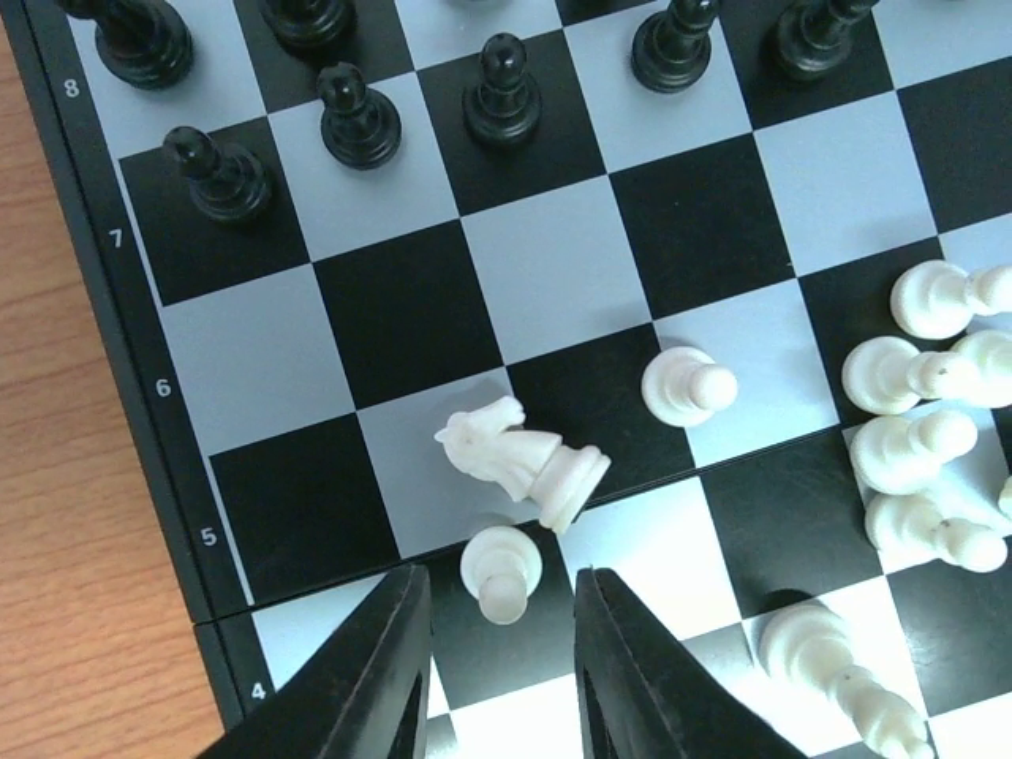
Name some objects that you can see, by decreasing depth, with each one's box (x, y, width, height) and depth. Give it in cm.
1. chessboard: [2, 0, 1010, 759], 12.7 cm
2. white chess piece: [865, 492, 142, 80], 12.0 cm
3. white chess piece: [952, 329, 60, 79], 11.9 cm
4. white chess piece: [841, 337, 139, 77], 11.9 cm
5. white chess knight: [435, 397, 177, 137], 11.9 cm
6. white chess piece: [890, 259, 122, 79], 11.9 cm
7. black chess piece: [773, 0, 105, 82], 11.8 cm
8. white chess piece: [460, 527, 82, 98], 11.7 cm
9. black chess piece: [463, 33, 79, 114], 11.7 cm
10. black chess piece: [631, 0, 88, 93], 11.7 cm
11. black chess piece: [57, 0, 137, 90], 11.7 cm
12. white chess pawn: [849, 410, 128, 85], 11.6 cm
13. white chess piece: [759, 602, 176, 157], 11.6 cm
14. black chess piece: [163, 126, 111, 99], 11.6 cm
15. black chess piece: [318, 62, 84, 109], 11.6 cm
16. white chess pawn: [640, 346, 98, 81], 11.4 cm

